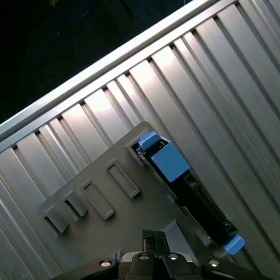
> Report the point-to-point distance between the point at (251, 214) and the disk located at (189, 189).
0.216 metres
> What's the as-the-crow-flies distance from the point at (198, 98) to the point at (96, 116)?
0.153 metres
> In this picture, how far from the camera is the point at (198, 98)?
0.346 metres
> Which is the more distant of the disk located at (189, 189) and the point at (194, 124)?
the point at (194, 124)
